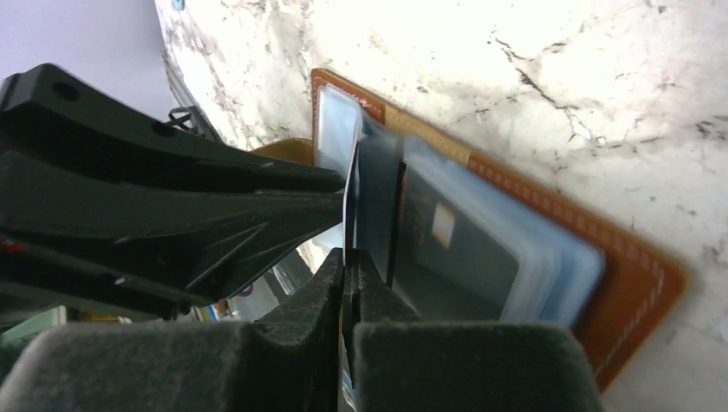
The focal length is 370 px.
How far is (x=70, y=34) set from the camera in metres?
0.548

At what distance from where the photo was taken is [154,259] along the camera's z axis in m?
0.148

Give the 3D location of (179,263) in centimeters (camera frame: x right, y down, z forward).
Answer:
(-8.1, 2.4, 16.0)

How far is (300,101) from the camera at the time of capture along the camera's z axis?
0.208m

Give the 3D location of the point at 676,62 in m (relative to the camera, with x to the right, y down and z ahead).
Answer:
(0.055, -0.026, 0.066)

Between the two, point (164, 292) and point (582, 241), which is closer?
point (582, 241)

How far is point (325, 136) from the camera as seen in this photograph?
17.6 cm

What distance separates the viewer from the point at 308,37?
17.9 cm

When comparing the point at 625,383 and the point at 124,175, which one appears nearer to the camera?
the point at 625,383

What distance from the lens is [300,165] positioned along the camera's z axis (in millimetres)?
165

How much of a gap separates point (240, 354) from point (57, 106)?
13.6 cm

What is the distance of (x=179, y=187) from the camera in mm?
155

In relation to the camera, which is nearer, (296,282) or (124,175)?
(124,175)

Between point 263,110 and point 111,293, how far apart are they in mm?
161

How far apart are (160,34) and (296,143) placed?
56.5cm

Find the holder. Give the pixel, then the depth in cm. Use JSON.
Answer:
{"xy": [634, 283], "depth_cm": 8.1}

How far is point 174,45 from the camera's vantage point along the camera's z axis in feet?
1.680
